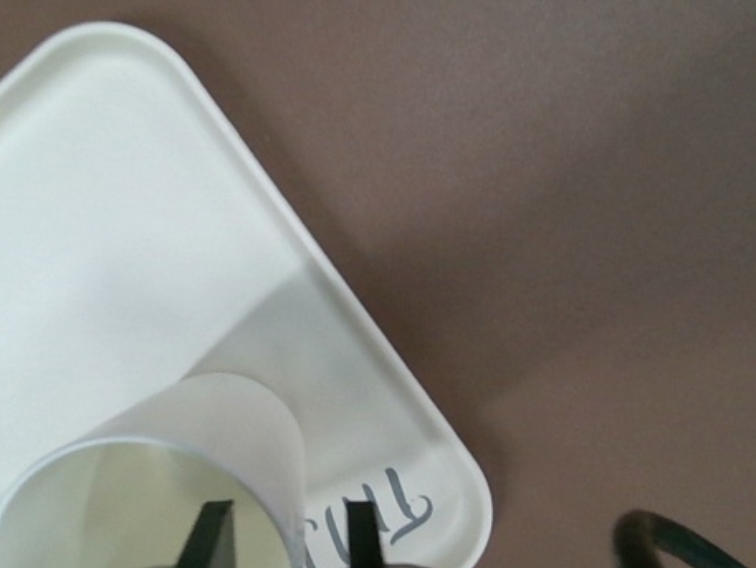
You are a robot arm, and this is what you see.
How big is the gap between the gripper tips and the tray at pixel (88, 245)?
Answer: 119mm.
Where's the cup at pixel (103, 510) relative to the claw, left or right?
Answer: Left.
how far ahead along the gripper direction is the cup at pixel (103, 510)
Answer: 24mm.
